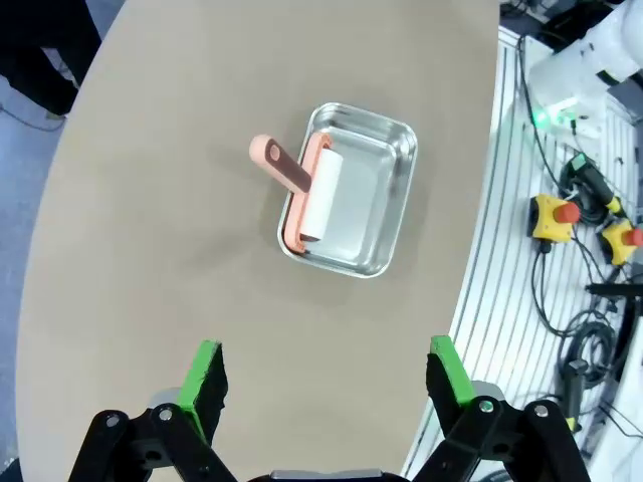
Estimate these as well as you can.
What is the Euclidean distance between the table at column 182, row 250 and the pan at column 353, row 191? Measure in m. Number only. 0.223
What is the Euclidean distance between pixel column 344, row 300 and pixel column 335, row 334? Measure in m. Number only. 0.044
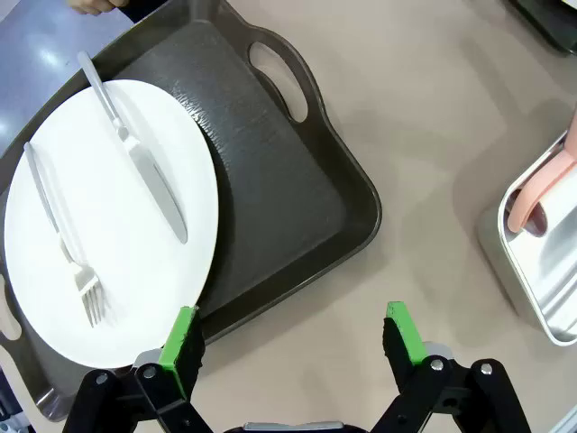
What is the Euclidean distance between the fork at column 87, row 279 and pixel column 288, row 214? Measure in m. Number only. 0.186
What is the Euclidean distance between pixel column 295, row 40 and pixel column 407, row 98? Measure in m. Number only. 0.112
